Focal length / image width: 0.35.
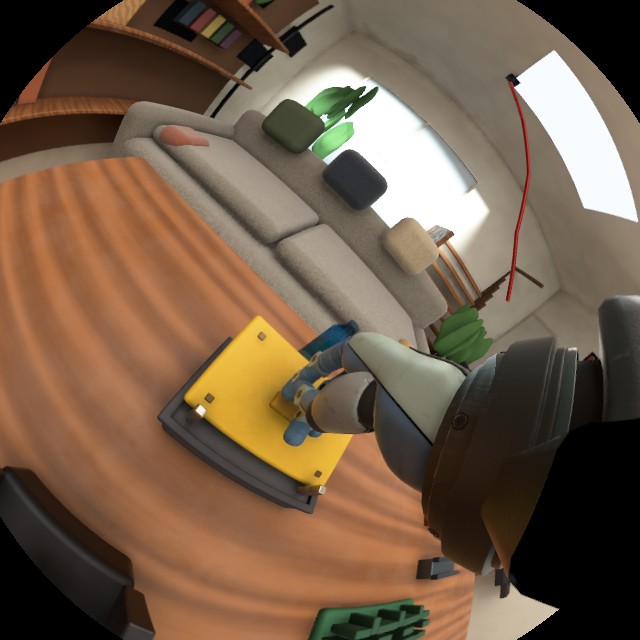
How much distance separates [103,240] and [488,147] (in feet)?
10.490

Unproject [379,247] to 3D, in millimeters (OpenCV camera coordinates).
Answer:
(481, -587, 1725)

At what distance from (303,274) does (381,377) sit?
3.321ft

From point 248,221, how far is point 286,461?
106.3cm

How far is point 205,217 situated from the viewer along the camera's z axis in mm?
876

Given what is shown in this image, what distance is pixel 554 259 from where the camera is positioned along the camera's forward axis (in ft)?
5.829

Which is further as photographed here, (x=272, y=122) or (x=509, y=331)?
(x=509, y=331)

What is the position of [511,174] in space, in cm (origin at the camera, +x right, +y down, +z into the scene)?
(226.9, -172.4, 158.6)

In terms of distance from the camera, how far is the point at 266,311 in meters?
0.312

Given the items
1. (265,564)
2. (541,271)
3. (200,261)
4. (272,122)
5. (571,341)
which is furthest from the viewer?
(541,271)

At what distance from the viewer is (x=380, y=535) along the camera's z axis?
0.199 metres

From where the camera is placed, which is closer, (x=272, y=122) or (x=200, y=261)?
(x=200, y=261)

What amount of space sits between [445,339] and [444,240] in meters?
0.923

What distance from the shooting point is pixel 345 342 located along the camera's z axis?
0.125 m

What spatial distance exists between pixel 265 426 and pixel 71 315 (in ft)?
0.656

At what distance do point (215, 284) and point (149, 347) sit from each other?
0.127 metres

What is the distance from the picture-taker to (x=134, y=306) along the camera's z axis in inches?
6.66

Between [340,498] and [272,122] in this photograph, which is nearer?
[340,498]

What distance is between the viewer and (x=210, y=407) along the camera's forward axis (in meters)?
0.139

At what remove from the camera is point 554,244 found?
1603mm

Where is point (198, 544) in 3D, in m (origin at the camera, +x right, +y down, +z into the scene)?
(-0.092, 0.171, 0.092)

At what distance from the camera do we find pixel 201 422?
0.460 ft

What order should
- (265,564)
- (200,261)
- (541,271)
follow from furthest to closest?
1. (541,271)
2. (200,261)
3. (265,564)
